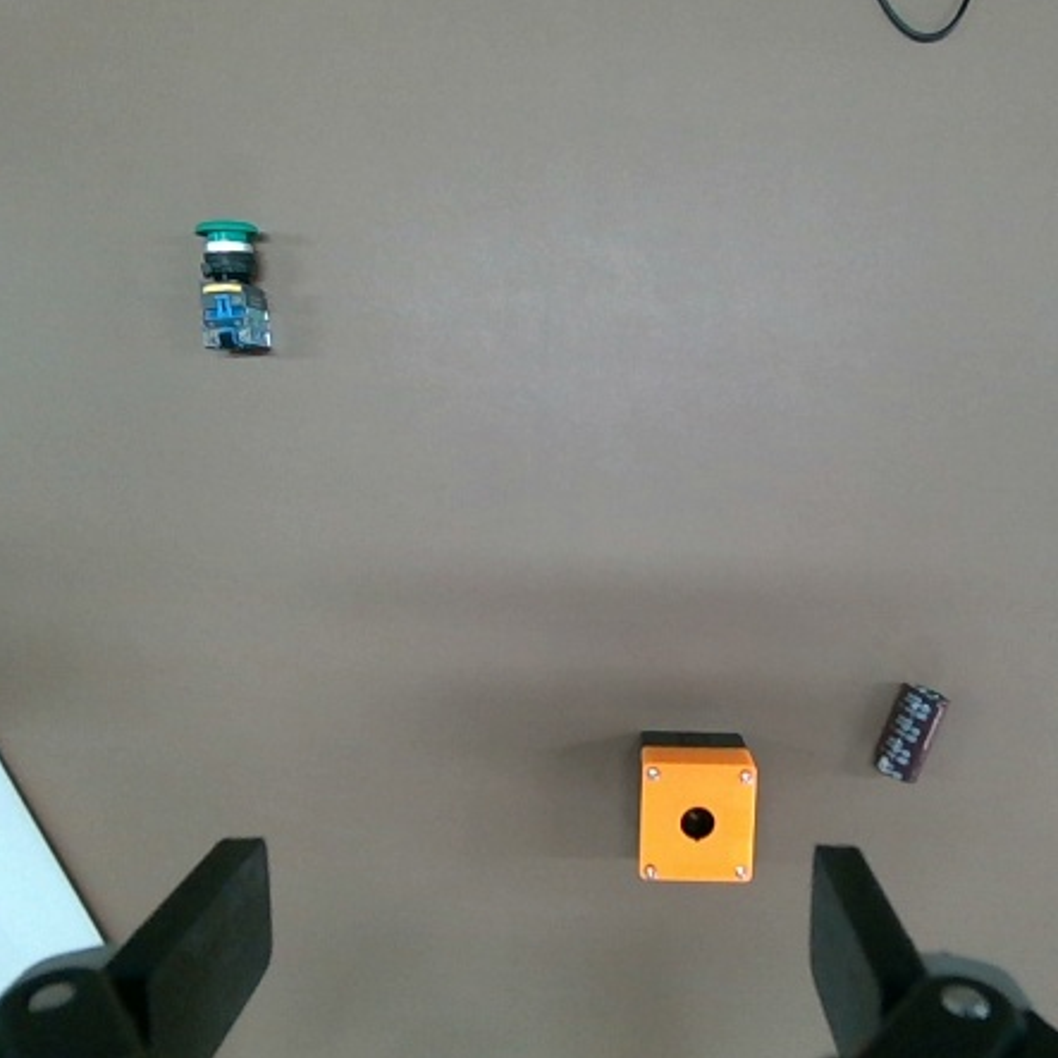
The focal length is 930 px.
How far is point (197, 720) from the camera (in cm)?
64.3
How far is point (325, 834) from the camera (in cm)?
65.2
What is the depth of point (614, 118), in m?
0.595
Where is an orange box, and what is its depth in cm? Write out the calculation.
Pixel: (696, 777)
Opposite edges: (696, 879), (699, 733)
Size in pixels = √((699 − 696)² + (879 − 733)²) = 146 px
Physical size ≈ 9.3 cm
Depth = focal length × physical size / size in pixels = 930 × 9.3 / 146 = 59.2 cm
